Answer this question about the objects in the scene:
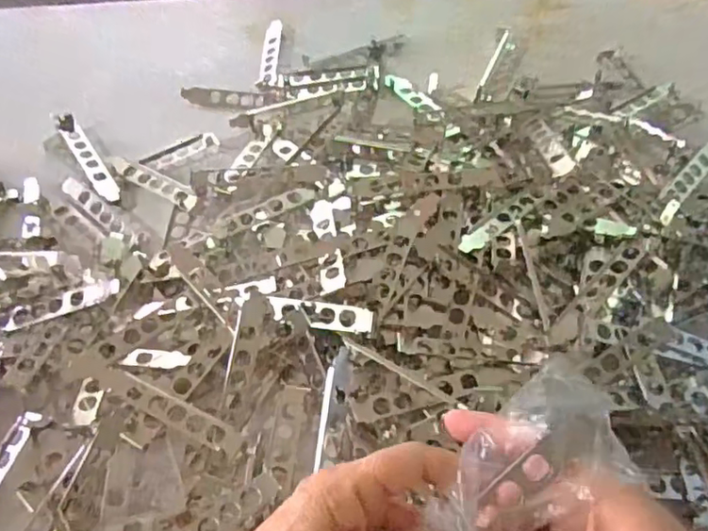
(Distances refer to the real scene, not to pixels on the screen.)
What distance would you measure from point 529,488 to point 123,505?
249mm

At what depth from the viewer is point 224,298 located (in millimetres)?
450

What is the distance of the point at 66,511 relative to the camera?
0.358m

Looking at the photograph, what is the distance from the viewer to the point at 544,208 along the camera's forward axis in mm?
517

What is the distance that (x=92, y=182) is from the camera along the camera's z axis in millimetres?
559

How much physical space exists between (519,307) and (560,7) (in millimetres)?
475

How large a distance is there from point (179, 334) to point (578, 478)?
11.79 inches

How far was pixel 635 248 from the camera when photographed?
482mm

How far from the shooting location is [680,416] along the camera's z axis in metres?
0.415

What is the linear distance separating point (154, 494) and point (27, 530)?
0.084 meters

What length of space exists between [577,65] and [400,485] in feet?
1.873

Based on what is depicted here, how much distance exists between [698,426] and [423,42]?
496 mm

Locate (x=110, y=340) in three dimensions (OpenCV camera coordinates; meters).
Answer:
(-0.182, 0.056, 0.435)

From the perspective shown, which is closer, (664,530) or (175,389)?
(664,530)

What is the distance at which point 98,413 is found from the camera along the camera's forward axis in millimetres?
393

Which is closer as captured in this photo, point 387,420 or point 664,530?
point 664,530

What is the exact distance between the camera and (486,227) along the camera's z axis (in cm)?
49.9

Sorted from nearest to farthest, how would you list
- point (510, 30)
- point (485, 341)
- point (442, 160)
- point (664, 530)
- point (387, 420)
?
1. point (664, 530)
2. point (387, 420)
3. point (485, 341)
4. point (442, 160)
5. point (510, 30)

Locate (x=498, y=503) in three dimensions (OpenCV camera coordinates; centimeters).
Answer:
(7.0, 11.6, 28.5)

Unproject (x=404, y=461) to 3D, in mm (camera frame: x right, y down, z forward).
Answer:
(24, 94, 279)

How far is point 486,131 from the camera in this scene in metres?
0.614

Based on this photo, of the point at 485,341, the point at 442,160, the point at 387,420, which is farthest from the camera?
the point at 442,160
